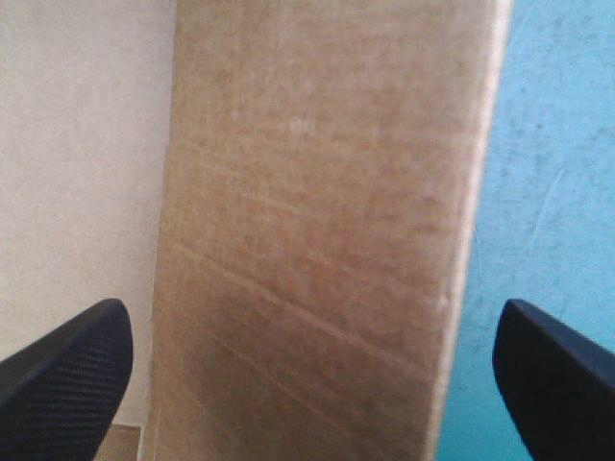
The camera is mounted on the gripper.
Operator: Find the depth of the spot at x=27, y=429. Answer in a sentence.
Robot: Relative to the camera, the spot at x=27, y=429 sits at a depth of 8.0 cm.
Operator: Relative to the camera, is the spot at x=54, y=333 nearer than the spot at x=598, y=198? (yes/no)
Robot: Yes
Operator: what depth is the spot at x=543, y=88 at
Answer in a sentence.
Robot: In camera coordinates, the spot at x=543, y=88 has a depth of 17.3 cm.
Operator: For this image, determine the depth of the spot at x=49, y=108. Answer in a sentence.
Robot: Relative to the camera, the spot at x=49, y=108 sits at a depth of 18.1 cm.
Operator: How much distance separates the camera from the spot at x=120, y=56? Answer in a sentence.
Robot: From the lens, the spot at x=120, y=56 is about 17.8 cm away.
